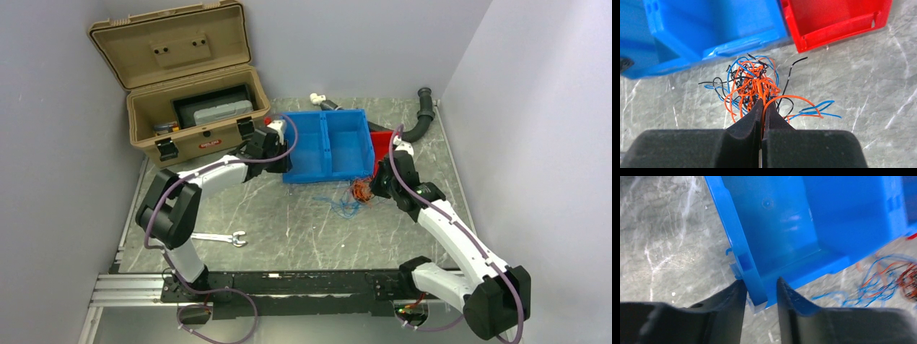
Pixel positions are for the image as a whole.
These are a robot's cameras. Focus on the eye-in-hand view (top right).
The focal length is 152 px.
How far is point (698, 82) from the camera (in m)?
0.32
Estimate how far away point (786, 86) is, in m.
0.27
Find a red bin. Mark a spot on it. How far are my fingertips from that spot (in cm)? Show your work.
Where the fingertips would meet: at (765, 102), depth ≈ 14.9 cm
Red bin: at (833, 18), depth ≈ 24.0 cm
Ahead = object depth − fingertip depth = 24.0 − 14.9 = 9.1 cm
Right of the fingertips ≈ 10.6 cm
Down from the fingertips ≈ -12.2 cm
Total distance = √(ahead² + right² + down²) = √(9.1² + 10.6² + (-12.2)²) = 18.5 cm
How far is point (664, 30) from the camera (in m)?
0.19
